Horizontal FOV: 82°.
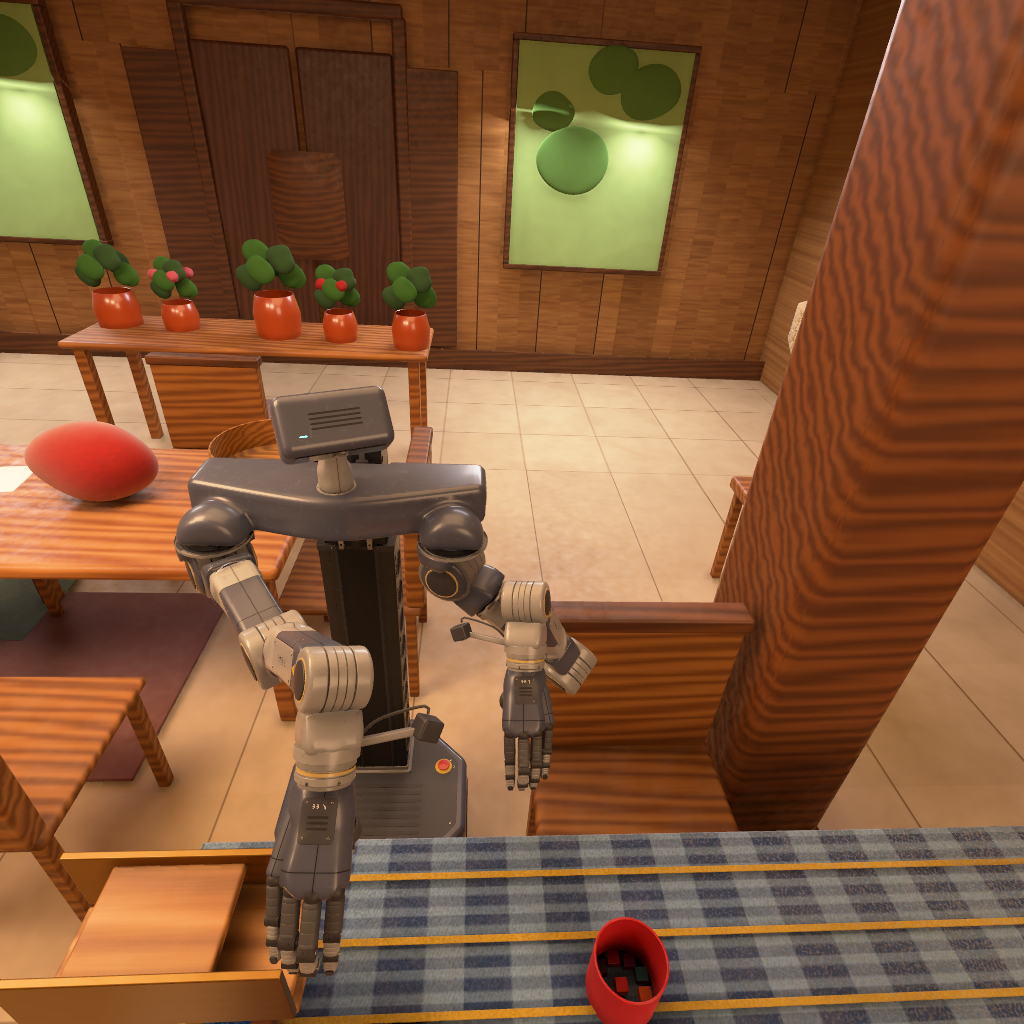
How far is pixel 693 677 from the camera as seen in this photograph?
141.0 cm

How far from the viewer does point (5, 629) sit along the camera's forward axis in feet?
7.68

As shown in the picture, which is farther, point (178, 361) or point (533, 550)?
point (533, 550)

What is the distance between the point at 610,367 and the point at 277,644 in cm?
504.7

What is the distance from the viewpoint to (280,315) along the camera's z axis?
124.67 inches

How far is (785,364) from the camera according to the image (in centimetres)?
508.0

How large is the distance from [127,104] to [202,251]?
1024 mm

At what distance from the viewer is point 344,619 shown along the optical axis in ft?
4.43

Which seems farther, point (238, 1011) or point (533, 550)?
point (533, 550)

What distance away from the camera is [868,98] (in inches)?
160.20

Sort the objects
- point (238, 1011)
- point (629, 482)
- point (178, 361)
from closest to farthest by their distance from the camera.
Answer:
point (238, 1011) < point (178, 361) < point (629, 482)

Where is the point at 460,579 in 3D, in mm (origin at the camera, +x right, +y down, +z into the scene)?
(-92, 121, 1046)

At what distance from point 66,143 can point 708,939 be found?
231.98 inches

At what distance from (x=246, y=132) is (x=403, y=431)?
2505 mm

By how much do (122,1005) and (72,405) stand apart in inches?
184.46

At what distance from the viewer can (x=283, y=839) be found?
563 mm

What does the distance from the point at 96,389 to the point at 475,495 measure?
3.10 metres

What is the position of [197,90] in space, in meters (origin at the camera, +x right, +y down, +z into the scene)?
(-2.231, -2.990, 4.155)

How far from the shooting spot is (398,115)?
428.0cm

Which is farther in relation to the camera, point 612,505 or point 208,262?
point 208,262

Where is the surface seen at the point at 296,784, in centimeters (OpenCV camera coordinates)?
(-21.6, 27.3, 58.6)

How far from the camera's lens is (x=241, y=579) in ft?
3.16

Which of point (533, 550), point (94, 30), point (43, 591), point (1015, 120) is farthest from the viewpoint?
point (94, 30)
